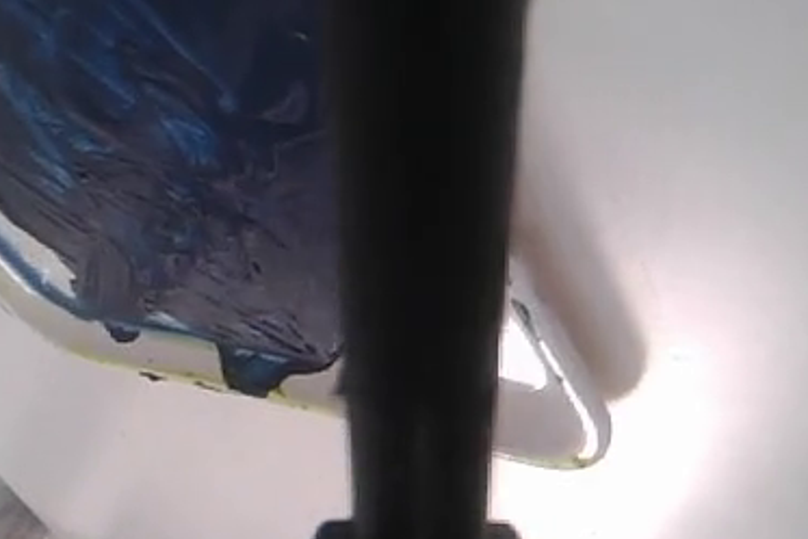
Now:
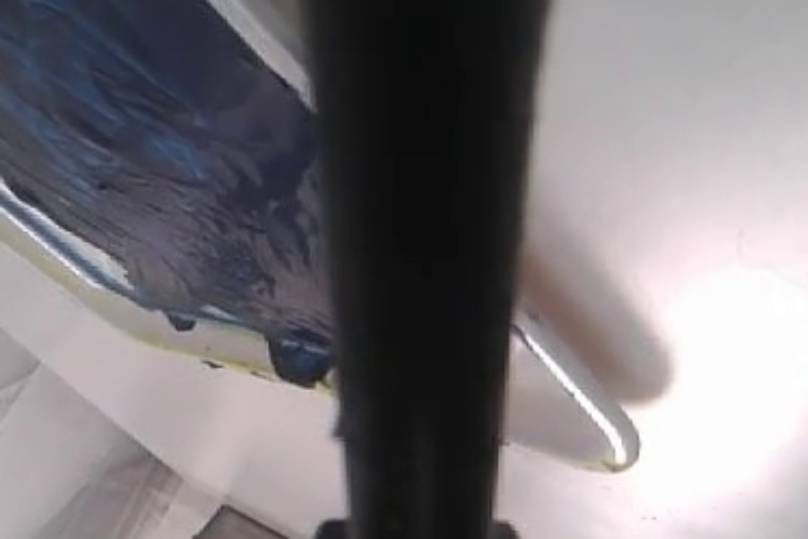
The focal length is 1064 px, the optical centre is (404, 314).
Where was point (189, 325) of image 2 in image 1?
[131, 337]
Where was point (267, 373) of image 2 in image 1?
[215, 383]
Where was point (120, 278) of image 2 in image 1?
[62, 284]
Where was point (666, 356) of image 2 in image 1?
[643, 347]
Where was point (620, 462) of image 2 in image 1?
[589, 456]
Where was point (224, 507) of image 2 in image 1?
out of view
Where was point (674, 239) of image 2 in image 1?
[688, 218]
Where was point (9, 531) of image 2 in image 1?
out of view
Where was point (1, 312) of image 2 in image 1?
out of view
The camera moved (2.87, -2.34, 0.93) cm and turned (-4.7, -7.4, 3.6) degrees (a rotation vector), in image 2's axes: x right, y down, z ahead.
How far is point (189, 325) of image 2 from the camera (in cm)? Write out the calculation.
Same point in image 1: (131, 337)
Lens distortion: small
Without the rotation = (131, 337) rotated by (4.7, 7.4, -3.6) degrees = (273, 263)
Parallax in x = 273 − 189 = 84 px
Pixels from centre = 273 − 404 = -131 px
Depth = (focal length × move right − pixels from centre × move ahead) ÷ parallax = (1064 × 2.87 − (-131) × 0.93) ÷ 84 = (3053.68 − (-121.83)) ÷ 84 = 3175.51 ÷ 84 = 37.8 cm
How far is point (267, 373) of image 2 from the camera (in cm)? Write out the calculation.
Same point in image 1: (215, 383)
Lens distortion: small
Without the rotation = (215, 383) rotated by (4.7, 7.4, -3.6) degrees = (356, 302)
Parallax in x = 356 − 267 = 89 px
Pixels from centre = 356 − 404 = -48 px
Depth = (focal length × move right − pixels from centre × move ahead) ÷ parallax = (1064 × 2.87 − (-48) × 0.93) ÷ 89 = (3053.68 − (-44.64)) ÷ 89 = 3098.32 ÷ 89 = 34.8 cm
